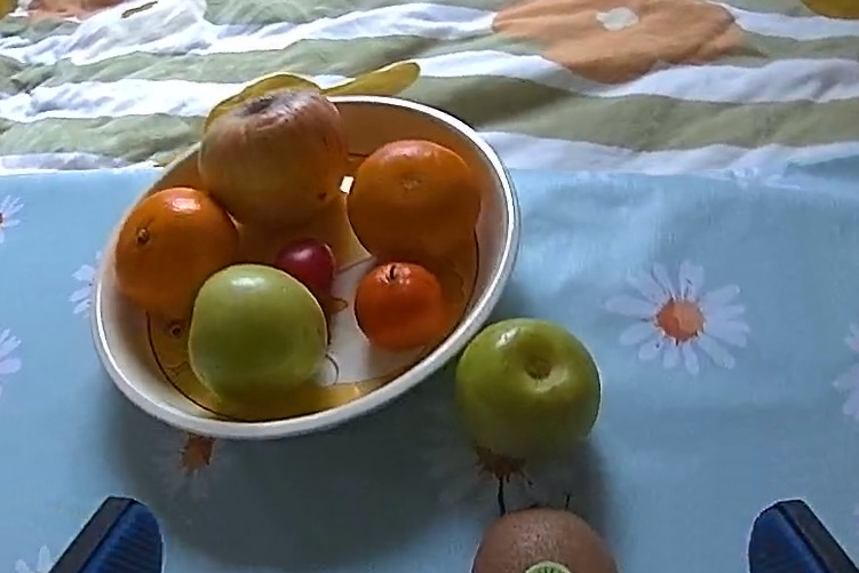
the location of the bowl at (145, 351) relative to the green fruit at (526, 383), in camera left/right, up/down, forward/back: 0.165 metres to the left, 0.005 metres up and 0.070 metres forward
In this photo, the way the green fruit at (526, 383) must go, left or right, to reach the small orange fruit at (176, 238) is left.
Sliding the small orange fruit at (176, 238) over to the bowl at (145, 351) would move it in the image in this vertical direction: down.
